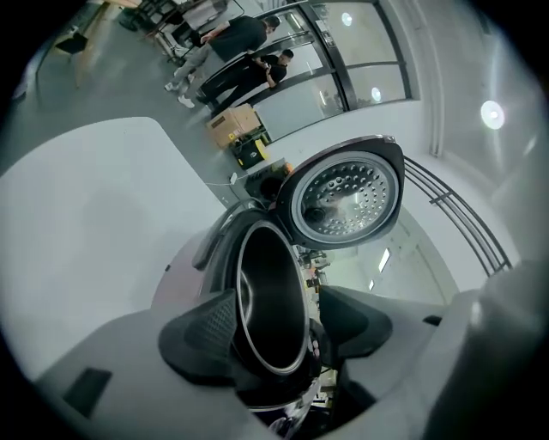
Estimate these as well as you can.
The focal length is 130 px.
the depth at the spot at pixel (377, 188), in centimeters? Tell me briefly. -> Around 22 cm.
In terms of depth, which comes first from the camera: the spot at pixel (226, 184) or the spot at pixel (304, 131)? Tell me briefly. -> the spot at pixel (226, 184)
Compare the depth of the spot at pixel (352, 125) and the spot at pixel (352, 243); which is closer to the camera? Answer in a sentence. -> The nearer one is the spot at pixel (352, 243).
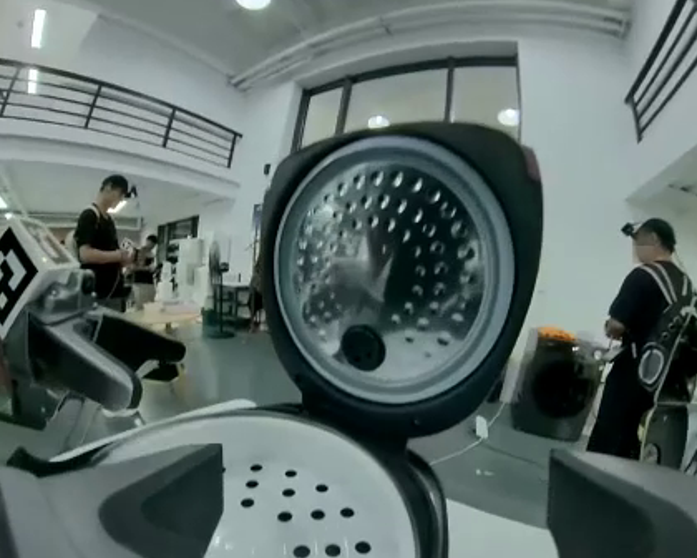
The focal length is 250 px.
the depth at the spot at pixel (365, 228), in centimeters? Tell me briefly. -> Around 23 cm.
In terms of depth, which comes first from the camera: the spot at pixel (218, 208) or the spot at pixel (503, 495)? Tell me briefly. -> the spot at pixel (503, 495)
Compare the depth of the spot at pixel (428, 175) and the spot at pixel (566, 332); which is closer to the camera? Answer in a sentence. -> The nearer one is the spot at pixel (428, 175).
